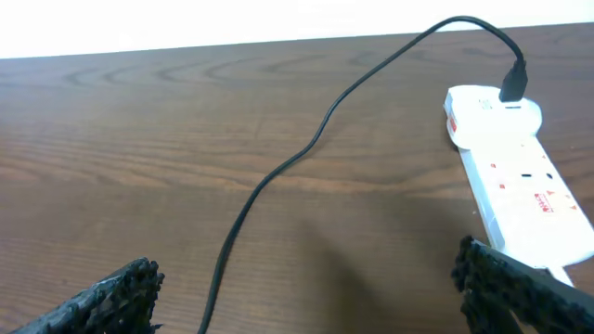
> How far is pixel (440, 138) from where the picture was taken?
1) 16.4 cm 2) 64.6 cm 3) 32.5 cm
3
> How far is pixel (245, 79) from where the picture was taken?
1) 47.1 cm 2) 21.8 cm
1
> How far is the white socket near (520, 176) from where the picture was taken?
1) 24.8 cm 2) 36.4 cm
1
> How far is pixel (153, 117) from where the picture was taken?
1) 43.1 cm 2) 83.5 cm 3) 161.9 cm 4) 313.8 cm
1
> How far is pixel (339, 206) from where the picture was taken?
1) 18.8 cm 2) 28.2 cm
2
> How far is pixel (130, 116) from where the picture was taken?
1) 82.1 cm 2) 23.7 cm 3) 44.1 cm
3
